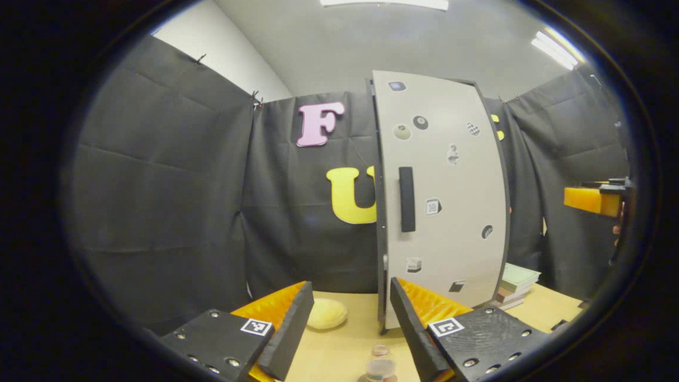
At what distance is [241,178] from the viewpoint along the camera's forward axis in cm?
104.8

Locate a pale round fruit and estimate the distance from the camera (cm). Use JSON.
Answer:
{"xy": [327, 314], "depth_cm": 54.7}

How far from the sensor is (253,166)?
3.478 feet

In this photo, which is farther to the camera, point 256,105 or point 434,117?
point 256,105

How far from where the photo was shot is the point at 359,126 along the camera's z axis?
104.9cm

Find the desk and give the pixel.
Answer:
(341,356)

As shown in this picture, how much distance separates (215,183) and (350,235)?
775mm

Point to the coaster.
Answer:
[364, 381]

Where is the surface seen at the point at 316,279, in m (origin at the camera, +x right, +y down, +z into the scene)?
(-0.132, 0.545, 0.918)

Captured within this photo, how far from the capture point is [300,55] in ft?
5.817

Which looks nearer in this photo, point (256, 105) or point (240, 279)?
point (240, 279)

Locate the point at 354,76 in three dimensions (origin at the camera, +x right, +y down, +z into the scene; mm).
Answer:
(190, -1850, 2222)

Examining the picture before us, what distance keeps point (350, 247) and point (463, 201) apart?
2.101 feet

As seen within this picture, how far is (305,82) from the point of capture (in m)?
2.419

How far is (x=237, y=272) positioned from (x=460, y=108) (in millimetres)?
1315

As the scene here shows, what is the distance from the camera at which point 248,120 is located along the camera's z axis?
113.1cm

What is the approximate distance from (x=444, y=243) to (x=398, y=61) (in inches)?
98.10

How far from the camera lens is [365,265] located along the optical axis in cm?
87.5

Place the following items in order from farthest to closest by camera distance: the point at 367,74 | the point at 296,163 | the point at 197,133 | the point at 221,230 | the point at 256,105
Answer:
the point at 367,74 > the point at 256,105 > the point at 296,163 > the point at 221,230 > the point at 197,133

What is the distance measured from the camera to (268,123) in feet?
3.796
